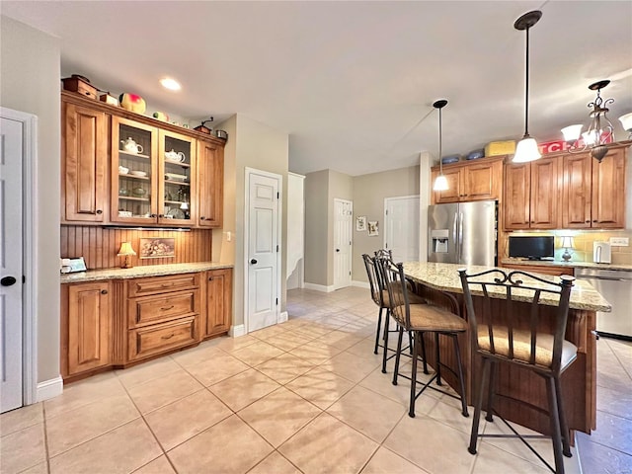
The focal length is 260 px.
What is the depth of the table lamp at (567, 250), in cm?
373.6
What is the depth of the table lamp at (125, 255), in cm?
268.8
